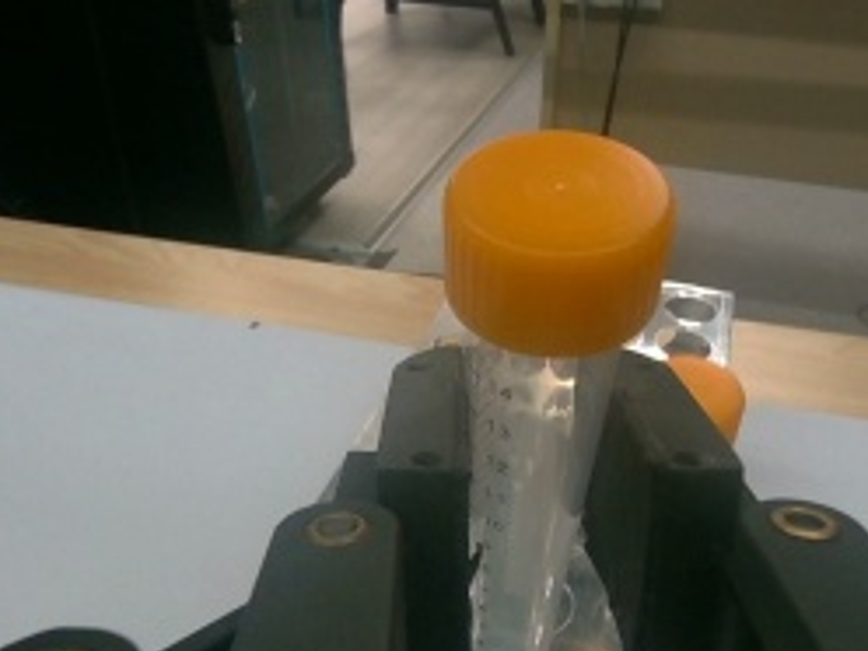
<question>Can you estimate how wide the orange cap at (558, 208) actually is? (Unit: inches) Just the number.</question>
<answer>0.7</answer>
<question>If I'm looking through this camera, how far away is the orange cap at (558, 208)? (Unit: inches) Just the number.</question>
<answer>2.3</answer>
